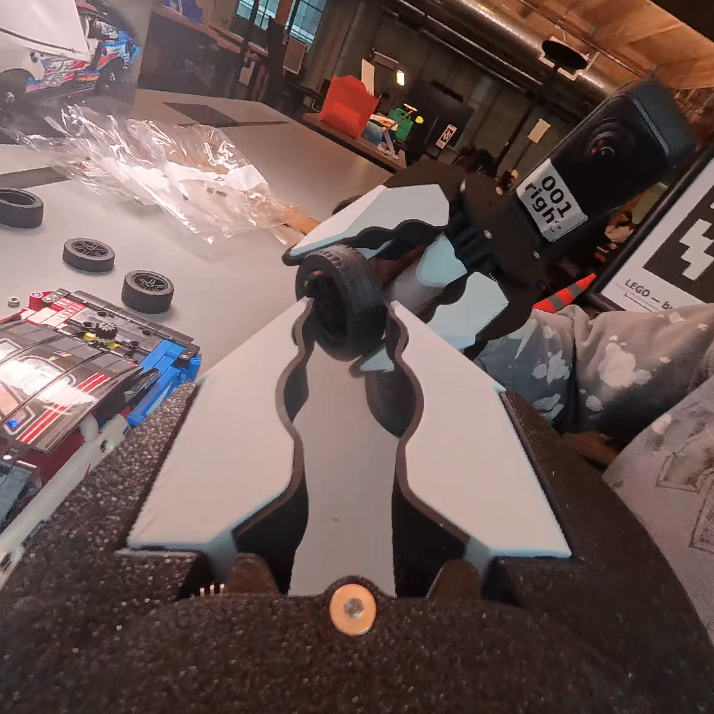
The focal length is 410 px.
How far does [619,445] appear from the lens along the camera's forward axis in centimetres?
43.2

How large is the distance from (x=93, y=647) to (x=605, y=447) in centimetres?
49.4

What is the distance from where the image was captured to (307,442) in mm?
346

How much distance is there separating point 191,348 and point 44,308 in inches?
3.79

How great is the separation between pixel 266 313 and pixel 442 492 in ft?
1.403

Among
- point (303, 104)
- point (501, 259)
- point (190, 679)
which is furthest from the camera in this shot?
point (303, 104)

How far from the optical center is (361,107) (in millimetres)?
2587

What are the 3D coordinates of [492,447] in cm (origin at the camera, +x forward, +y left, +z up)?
(8.1, -2.6, -1.8)

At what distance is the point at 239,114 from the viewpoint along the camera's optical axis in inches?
48.44

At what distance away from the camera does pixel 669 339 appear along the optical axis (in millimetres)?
364

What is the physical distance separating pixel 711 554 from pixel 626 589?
0.250 metres

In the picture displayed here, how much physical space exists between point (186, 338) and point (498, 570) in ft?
0.957

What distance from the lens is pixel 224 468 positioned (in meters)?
0.075

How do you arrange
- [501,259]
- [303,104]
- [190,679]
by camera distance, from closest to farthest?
[190,679] < [501,259] < [303,104]

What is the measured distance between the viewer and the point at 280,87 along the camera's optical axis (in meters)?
2.879

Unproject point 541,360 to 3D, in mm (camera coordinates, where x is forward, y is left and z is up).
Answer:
(404, -180, -3)

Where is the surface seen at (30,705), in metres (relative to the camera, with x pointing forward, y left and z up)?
(0.047, 0.038, -0.040)

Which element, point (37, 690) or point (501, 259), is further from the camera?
point (501, 259)

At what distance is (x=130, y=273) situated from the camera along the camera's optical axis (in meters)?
0.380

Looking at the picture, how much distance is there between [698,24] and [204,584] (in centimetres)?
497.5

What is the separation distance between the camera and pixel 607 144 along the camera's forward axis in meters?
0.190

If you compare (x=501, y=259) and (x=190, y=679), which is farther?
(x=501, y=259)
